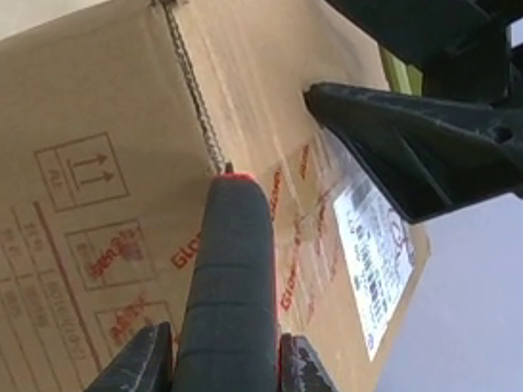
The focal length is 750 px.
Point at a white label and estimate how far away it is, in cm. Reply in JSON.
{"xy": [376, 241], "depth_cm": 37.2}
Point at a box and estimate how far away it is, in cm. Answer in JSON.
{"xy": [6, 203], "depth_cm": 27.0}
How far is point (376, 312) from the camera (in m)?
0.355
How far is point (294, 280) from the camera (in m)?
0.264
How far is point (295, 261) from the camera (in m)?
0.269
